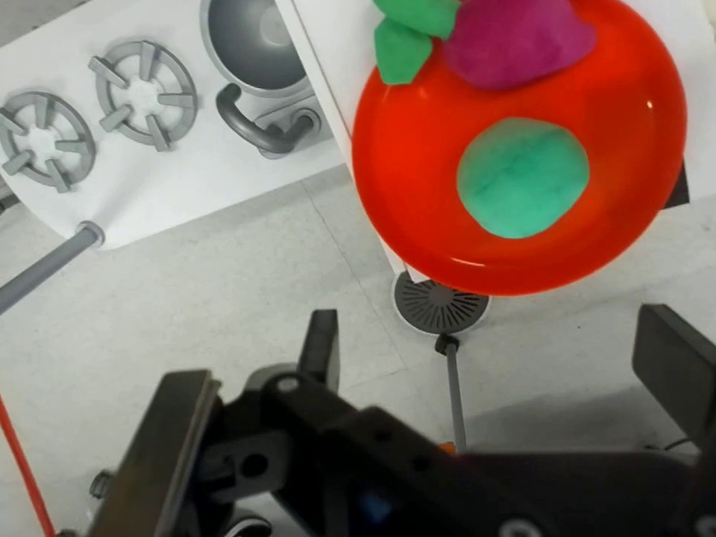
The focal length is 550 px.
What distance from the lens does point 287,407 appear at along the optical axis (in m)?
0.108

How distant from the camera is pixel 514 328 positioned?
1.276 metres

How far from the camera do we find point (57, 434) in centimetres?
177.3

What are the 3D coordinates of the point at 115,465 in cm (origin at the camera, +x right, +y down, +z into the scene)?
(-77.0, 63.0, 179.4)

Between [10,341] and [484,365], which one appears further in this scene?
[10,341]

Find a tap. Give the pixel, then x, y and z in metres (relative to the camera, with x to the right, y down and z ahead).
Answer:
(257, 136), at (-0.104, -0.138, 0.578)

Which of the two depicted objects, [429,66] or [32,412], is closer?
[429,66]

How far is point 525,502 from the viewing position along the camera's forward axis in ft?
0.242

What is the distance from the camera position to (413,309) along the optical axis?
4.176 ft

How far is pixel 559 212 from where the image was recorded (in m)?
0.277

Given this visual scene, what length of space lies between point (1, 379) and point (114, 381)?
36.2 centimetres

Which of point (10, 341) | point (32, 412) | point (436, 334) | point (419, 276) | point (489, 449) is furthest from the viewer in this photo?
point (32, 412)

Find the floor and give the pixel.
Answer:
[541,365]

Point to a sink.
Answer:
[253,45]

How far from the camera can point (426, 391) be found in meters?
1.459

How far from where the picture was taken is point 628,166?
12.03 inches

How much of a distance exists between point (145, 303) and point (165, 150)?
0.827m

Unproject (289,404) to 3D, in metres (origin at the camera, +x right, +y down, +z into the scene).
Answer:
(-0.013, 0.027, 0.108)

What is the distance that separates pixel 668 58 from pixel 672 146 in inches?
1.82

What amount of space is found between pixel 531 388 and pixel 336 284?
1.802 ft
